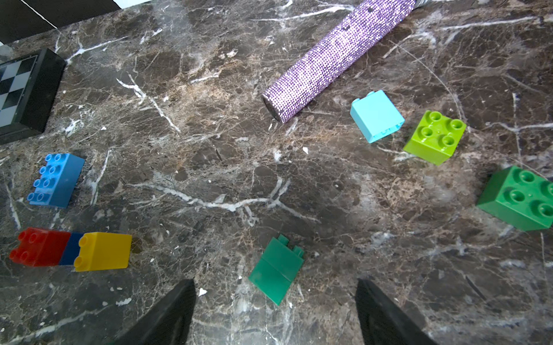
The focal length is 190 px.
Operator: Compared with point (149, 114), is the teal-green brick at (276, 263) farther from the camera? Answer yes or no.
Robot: No.
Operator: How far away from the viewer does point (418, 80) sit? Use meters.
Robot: 0.205 meters.
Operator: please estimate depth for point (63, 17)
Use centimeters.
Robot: 39.8 centimeters.
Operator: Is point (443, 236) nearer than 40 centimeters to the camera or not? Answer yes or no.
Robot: Yes.
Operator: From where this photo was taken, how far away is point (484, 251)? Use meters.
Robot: 0.150 meters.
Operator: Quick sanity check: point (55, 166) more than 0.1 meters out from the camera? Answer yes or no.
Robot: Yes.
